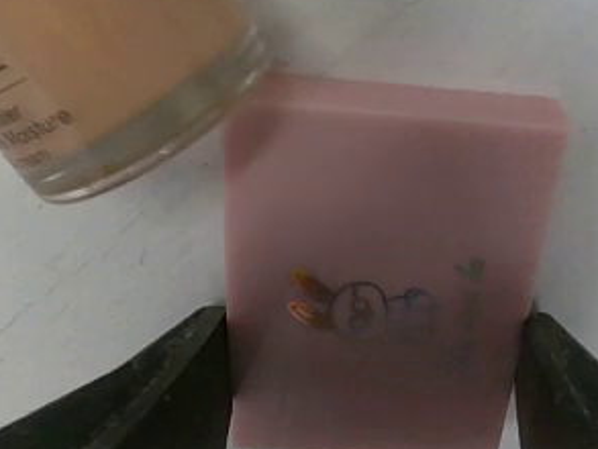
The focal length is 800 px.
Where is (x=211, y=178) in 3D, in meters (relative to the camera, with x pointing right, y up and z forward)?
(-0.014, 0.008, 0.137)

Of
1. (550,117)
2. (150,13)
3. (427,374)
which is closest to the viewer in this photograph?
(150,13)

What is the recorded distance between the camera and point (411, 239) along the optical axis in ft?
0.417

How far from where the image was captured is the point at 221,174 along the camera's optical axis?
0.136 meters

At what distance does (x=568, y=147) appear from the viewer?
0.126 metres

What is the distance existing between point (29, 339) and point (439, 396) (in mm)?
79

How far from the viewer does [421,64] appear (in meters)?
0.122

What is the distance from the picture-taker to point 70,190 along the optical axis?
0.339 feet

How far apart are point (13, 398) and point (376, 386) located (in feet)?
0.251

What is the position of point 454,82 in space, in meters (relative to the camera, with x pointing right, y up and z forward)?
(0.024, 0.022, 0.123)

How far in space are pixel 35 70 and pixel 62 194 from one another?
0.058 ft

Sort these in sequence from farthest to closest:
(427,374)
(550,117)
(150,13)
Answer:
(427,374)
(550,117)
(150,13)

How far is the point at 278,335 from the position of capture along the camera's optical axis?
140mm

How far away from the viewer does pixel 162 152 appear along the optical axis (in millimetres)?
100

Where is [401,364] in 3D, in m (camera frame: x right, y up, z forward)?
(0.018, -0.025, 0.140)

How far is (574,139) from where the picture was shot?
0.125 m

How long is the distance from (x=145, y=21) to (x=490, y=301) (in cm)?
7.1

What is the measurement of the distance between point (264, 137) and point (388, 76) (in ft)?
0.070

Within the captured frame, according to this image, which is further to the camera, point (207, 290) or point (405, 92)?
point (207, 290)

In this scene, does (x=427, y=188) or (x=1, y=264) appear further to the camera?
(x=1, y=264)

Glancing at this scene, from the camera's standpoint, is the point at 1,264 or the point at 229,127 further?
the point at 1,264

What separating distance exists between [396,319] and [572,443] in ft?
0.152

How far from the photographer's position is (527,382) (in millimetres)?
128
